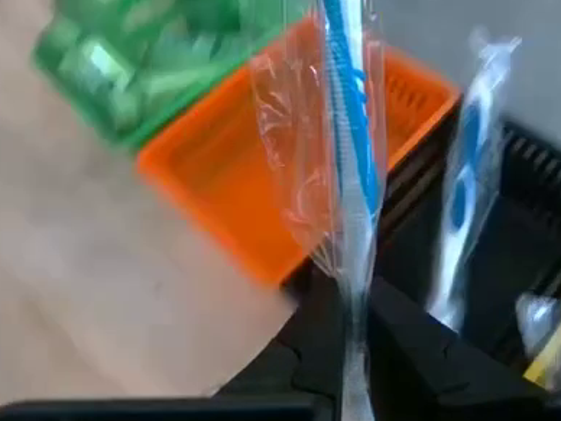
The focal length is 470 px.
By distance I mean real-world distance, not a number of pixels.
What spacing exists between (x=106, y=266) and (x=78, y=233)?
0.110ft

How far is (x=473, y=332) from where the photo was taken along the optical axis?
0.815 feet

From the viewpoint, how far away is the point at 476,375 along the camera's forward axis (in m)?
0.060

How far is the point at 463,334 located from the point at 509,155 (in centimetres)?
10.5

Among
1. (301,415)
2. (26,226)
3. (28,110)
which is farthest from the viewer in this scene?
(28,110)

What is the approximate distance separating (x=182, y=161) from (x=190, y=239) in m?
0.050

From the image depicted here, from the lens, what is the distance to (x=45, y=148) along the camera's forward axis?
35.3 cm

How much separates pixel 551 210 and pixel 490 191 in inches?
1.81

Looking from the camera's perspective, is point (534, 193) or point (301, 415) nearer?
point (301, 415)

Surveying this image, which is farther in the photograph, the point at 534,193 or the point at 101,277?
the point at 101,277

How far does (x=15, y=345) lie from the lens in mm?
288

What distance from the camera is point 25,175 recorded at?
13.55 inches

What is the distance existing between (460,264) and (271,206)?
121 mm

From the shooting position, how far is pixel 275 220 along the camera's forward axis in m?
0.297

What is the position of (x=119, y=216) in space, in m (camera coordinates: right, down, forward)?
(-0.106, 0.004, 0.318)

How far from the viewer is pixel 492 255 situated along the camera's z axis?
0.266 meters

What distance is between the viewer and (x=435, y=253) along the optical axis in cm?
27.1

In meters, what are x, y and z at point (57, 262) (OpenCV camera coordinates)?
(-0.143, 0.033, 0.309)

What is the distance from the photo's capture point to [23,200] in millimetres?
335

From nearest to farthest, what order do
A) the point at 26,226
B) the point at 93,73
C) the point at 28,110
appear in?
the point at 93,73
the point at 26,226
the point at 28,110

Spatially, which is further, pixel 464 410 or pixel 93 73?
pixel 93 73

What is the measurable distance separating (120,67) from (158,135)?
0.187 feet

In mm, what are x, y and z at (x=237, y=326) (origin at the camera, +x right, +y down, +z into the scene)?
(-24, 67, 273)
